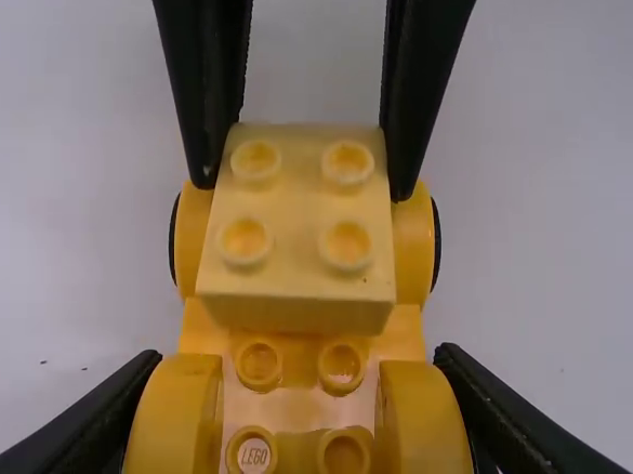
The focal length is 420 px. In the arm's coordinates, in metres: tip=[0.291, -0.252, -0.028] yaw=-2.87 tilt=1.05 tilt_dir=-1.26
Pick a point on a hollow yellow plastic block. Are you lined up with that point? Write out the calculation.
Hollow yellow plastic block: at (292, 292)
Going straight down, the gripper lands at: (298, 371)
Offset right in the image ≈ 0.001 m
Offset up in the image ≈ 0.005 m
Image right, in the arm's axes = (cos(yaw), sin(yaw)) = (cos(-2.87), sin(-2.87)) = (-0.963, -0.268)
Image up, in the arm's axes = (-sin(yaw), cos(yaw)) = (0.268, -0.963)
Move = offset right × image right + offset up × image up = 0.001 × (-0.963, -0.268) + 0.005 × (0.268, -0.963) = (0.000, -0.005) m
Target = tip + move = (0.291, -0.252) + (0.000, -0.005) = (0.291, -0.257) m
Length of the move = √(0.000² + (-0.005)²) = 0.005 m
Lined up (within 0.02 m)? 0.005 < 0.02, so yes
